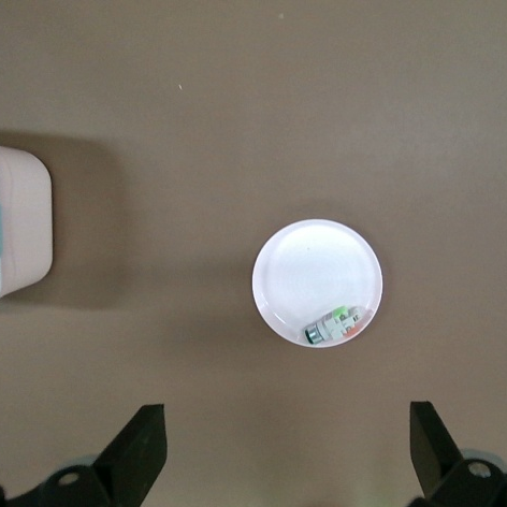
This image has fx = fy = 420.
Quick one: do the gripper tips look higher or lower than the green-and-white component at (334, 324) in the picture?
Lower.

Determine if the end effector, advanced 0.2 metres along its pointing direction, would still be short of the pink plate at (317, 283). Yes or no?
Yes.

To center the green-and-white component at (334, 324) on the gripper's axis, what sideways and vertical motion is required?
0.042 metres right and 0.078 metres down.

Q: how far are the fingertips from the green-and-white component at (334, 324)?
0.416 metres.

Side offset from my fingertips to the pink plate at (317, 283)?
0.018 metres right.

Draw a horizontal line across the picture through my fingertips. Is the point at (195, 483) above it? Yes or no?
No.

